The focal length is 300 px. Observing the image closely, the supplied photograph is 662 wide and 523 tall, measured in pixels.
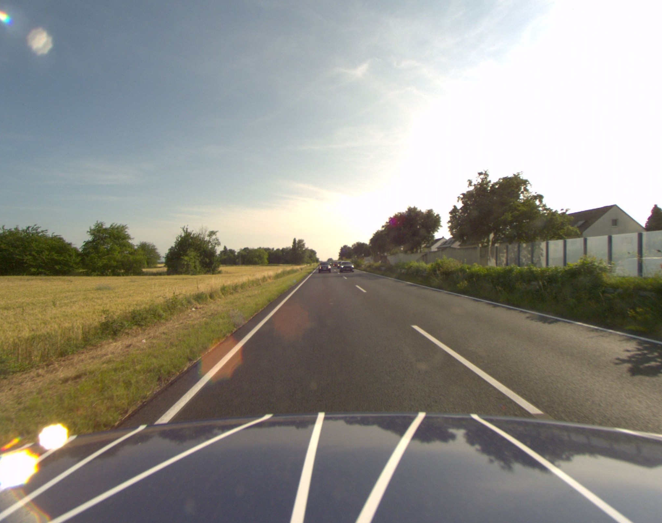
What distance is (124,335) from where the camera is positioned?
9.55 m

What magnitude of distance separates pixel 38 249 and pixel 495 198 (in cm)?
6556

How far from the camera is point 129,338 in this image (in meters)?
9.57

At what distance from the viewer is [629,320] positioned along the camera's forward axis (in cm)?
625

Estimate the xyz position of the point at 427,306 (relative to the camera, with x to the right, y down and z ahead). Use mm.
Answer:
(3347, 1588, 10480)

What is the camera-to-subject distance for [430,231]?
77375 millimetres

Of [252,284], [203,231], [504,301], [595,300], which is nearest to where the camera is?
[595,300]

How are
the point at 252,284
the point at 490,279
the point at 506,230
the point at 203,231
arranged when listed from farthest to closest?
the point at 203,231
the point at 506,230
the point at 252,284
the point at 490,279

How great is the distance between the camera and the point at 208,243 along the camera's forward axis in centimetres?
5105

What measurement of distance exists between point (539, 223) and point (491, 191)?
1415 centimetres

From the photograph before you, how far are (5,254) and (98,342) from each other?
50.4 metres

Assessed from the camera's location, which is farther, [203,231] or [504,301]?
[203,231]

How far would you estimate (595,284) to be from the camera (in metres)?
8.15

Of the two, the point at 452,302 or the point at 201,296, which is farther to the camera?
the point at 201,296

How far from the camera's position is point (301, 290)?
56.6 feet

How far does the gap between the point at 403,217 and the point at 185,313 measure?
72.9 meters

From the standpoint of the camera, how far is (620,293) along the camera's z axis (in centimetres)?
739

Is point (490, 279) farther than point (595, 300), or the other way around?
point (490, 279)

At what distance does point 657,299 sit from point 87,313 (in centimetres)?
1713

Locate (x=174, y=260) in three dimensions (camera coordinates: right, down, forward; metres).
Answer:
(-25.86, -0.20, 48.25)

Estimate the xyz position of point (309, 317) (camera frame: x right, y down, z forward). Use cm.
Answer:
(-67, 170, 899)

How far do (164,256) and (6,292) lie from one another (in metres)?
29.5

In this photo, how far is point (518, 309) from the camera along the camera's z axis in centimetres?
965
